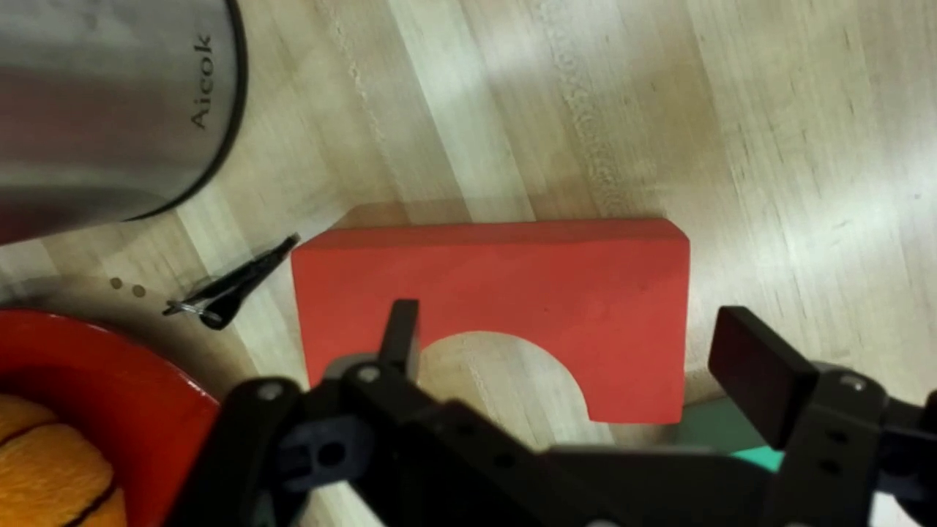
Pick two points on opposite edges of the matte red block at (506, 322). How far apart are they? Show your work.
Actual size ~ 15.1 cm
Edges: (299, 322), (685, 322)
Apparent size = 685 - 299 = 386 px
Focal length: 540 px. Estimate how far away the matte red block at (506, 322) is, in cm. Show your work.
Depth = focal length * actual size / apparent size = 540 * 15.1 / 386 = 21.1 cm
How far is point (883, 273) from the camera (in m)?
0.215
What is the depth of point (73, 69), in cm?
16.2
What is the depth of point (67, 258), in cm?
27.4
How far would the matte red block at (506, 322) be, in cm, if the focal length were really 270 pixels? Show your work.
Depth = focal length * actual size / apparent size = 270 * 15.1 / 386 = 10.6 cm
